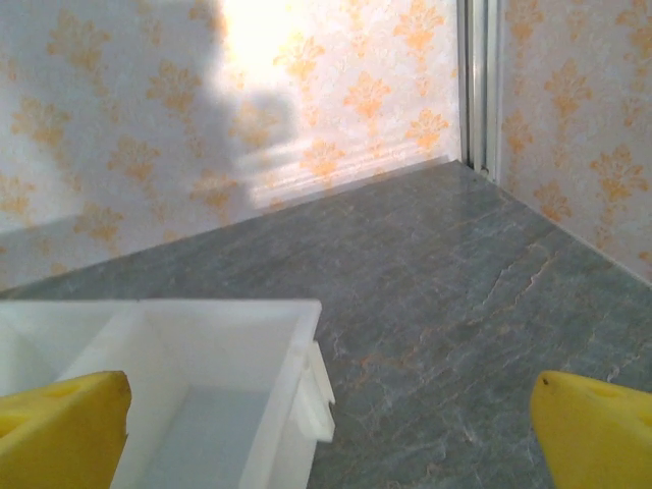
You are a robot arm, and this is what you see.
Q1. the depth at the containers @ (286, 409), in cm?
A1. 17cm

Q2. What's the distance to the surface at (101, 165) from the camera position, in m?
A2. 0.45m

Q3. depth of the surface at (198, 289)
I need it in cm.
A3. 39cm

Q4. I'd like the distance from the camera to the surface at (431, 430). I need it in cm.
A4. 23cm

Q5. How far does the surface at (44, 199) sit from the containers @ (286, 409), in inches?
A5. 17in

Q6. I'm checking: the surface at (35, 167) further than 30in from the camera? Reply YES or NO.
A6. NO

